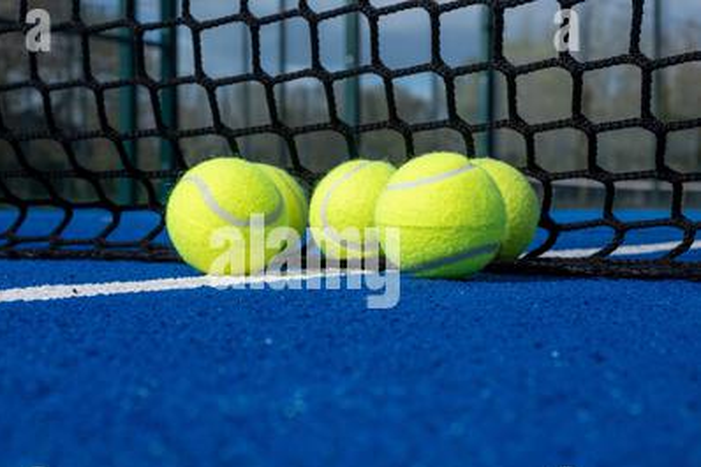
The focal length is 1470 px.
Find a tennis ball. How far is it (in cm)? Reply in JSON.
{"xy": [441, 217], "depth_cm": 74.3}
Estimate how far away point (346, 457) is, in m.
0.476
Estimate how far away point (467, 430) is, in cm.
49.1
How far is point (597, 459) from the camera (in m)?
0.474
